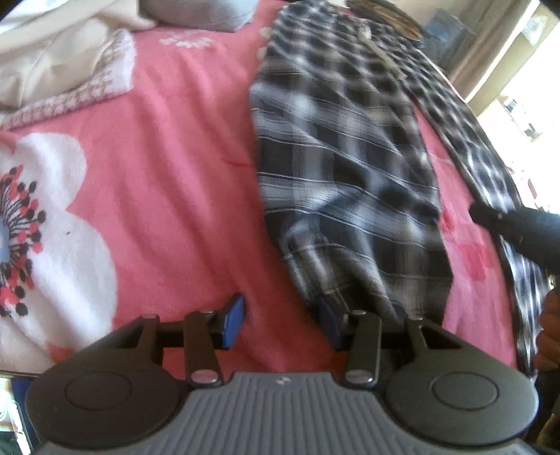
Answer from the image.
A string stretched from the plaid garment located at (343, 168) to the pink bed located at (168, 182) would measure 14 centimetres.
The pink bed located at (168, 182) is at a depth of 17 centimetres.
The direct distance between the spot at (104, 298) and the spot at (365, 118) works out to 30 centimetres.
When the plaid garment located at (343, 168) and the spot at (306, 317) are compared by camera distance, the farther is the plaid garment located at (343, 168).
